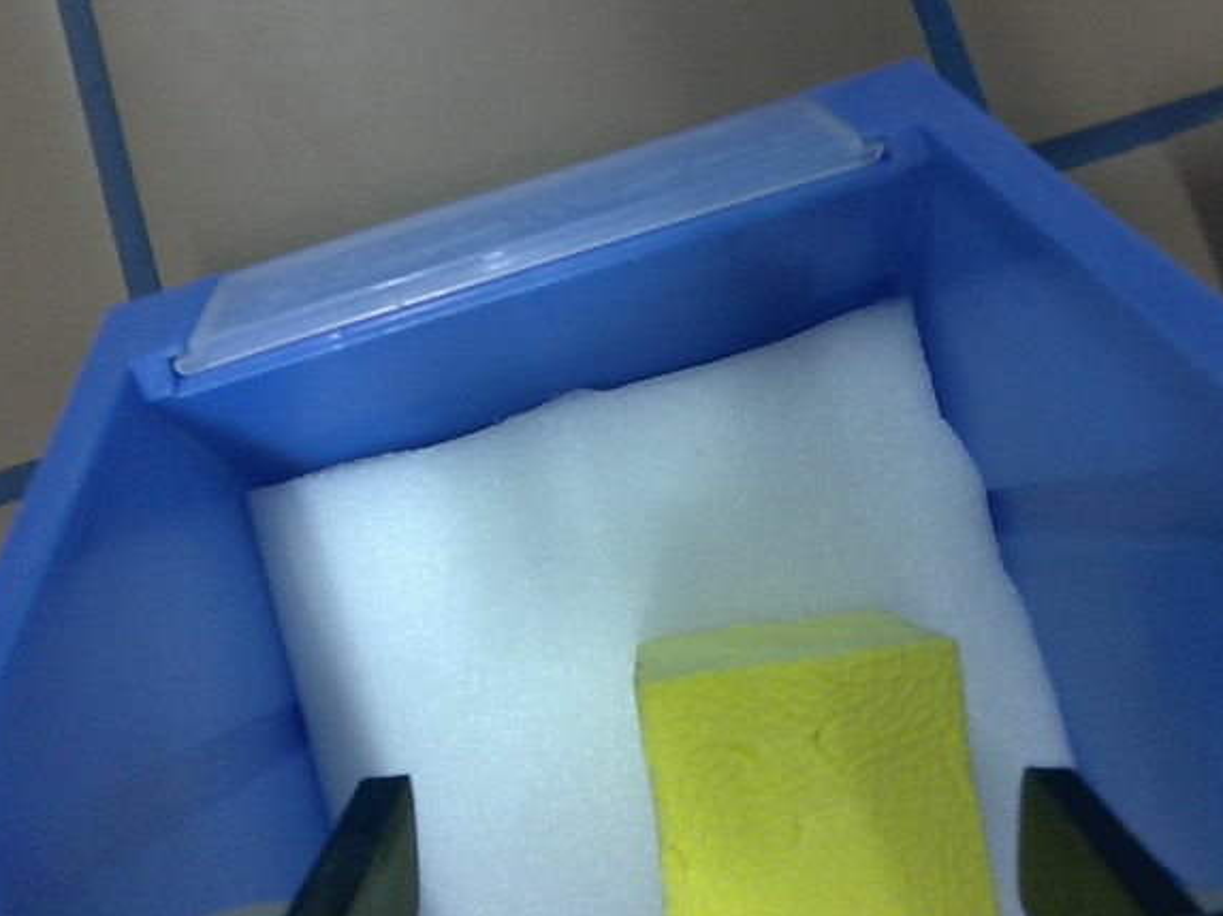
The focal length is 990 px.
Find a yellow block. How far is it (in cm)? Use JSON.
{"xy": [820, 823], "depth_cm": 17.4}
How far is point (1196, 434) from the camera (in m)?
0.143
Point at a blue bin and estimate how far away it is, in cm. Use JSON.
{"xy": [131, 786], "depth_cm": 17.0}
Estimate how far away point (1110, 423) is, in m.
0.167
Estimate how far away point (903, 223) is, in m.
0.221
